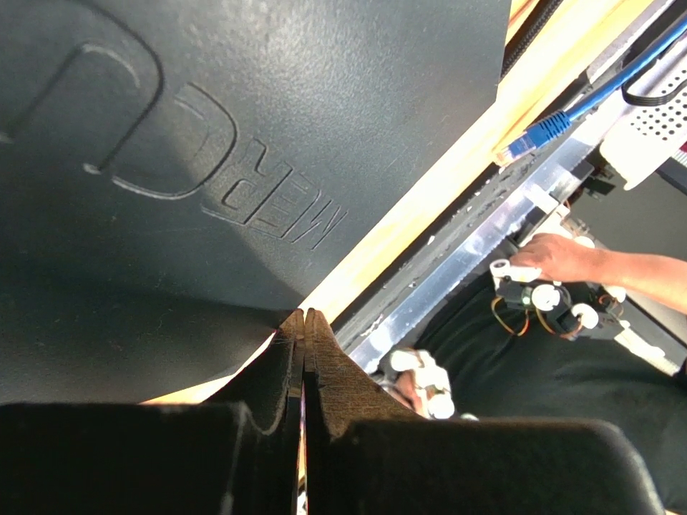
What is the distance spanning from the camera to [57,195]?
3.7 cm

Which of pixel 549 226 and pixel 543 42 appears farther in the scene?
pixel 549 226

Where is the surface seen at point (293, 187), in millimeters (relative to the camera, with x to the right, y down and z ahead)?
(-8, -11, 72)

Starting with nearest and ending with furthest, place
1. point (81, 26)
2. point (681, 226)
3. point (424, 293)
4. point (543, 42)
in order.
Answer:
point (81, 26) → point (543, 42) → point (424, 293) → point (681, 226)

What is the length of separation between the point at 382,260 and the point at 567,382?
0.675m

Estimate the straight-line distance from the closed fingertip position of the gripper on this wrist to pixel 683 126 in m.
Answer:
0.769

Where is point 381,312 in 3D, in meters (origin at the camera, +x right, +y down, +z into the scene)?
(0.031, 0.047, 0.403)

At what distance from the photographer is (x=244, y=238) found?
0.071 m

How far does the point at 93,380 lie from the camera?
68 mm

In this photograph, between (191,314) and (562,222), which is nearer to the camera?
(191,314)

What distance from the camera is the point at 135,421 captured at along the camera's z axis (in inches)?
1.21

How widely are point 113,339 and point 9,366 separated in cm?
1.5

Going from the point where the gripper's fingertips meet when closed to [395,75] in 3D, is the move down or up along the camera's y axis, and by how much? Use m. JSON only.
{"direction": "up", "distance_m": 0.047}

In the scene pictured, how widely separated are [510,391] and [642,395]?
0.195 m

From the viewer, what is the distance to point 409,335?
90.8cm

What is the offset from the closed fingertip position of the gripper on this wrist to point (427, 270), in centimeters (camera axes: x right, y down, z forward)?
(8.5, -1.0, 26.1)

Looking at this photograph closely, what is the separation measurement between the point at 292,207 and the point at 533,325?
0.885 metres

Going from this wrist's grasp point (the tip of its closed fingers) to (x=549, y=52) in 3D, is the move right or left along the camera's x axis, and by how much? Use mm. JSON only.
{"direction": "right", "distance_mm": 106}

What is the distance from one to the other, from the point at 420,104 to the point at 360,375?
0.053 meters

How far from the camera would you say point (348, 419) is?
0.228 feet

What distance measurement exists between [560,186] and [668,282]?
0.780 feet

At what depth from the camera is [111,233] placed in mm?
47

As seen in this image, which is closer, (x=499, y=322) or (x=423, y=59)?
(x=423, y=59)

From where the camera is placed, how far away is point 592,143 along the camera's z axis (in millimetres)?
729

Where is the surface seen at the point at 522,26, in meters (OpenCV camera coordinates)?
(0.061, -0.079, 0.164)

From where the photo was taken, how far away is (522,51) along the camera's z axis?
0.172 meters

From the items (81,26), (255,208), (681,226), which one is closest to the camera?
(81,26)
